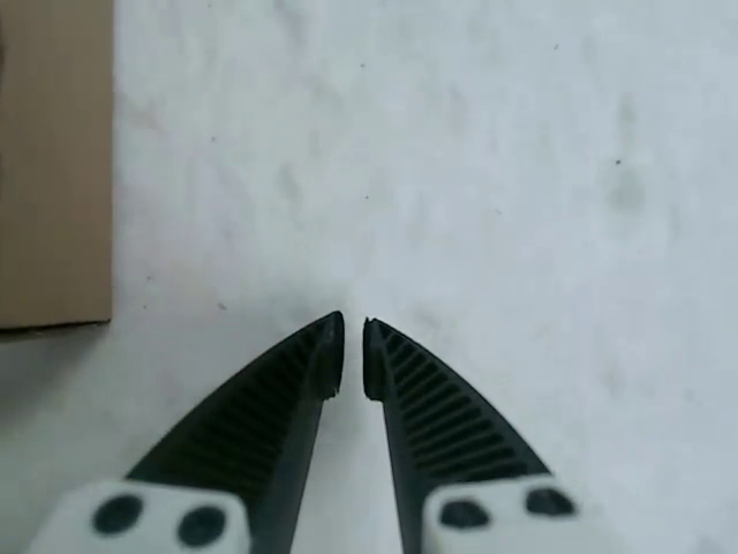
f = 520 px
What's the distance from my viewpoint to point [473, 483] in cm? Approximately 8.2 centimeters
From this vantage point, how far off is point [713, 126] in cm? Approximately 14.8 centimeters
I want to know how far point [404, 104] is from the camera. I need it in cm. Approximately 14.4 centimeters
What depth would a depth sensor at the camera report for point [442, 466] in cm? Approximately 8.6 centimeters
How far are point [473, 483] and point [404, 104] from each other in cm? Approximately 10.1 centimeters
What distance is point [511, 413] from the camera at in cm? Approximately 14.5 centimeters
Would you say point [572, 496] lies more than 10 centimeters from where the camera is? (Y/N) N
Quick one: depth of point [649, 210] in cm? Approximately 14.7 centimeters
